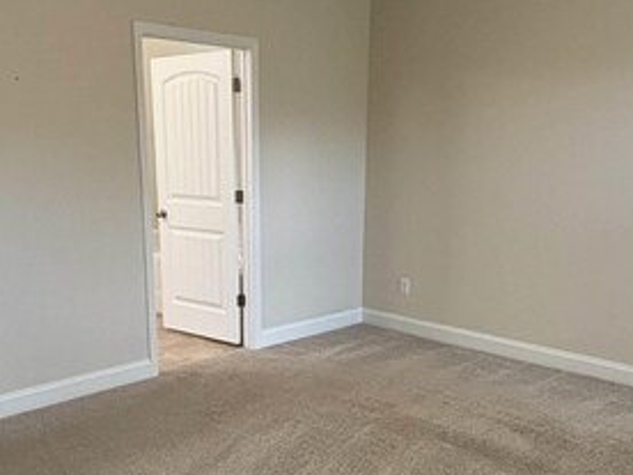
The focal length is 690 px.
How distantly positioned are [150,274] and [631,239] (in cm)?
285

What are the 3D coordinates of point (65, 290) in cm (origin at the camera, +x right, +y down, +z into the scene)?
(-139, 30, 374)

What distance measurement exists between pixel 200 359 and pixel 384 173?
1968 mm

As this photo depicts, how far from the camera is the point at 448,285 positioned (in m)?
4.97

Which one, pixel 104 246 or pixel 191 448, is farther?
pixel 104 246

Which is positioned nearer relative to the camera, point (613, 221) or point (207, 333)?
point (613, 221)

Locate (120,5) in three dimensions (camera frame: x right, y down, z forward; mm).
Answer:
(-1073, -1237, 3841)

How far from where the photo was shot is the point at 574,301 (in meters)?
4.35

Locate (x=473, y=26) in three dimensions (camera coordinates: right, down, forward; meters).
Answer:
(1.02, -1.36, 4.71)

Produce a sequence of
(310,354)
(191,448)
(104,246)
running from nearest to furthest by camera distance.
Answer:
(191,448) < (104,246) < (310,354)

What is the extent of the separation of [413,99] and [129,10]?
211cm

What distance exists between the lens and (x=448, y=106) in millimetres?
4879

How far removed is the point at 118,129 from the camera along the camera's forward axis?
12.7ft

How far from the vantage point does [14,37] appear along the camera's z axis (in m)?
3.44

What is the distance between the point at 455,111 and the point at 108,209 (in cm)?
243

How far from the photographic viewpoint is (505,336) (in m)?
4.68

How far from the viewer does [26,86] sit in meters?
3.50

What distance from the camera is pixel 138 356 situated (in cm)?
411

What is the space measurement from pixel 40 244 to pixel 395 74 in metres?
2.84

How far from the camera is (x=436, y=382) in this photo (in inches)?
164

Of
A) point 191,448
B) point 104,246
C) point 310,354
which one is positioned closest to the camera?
point 191,448

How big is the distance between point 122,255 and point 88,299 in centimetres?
32
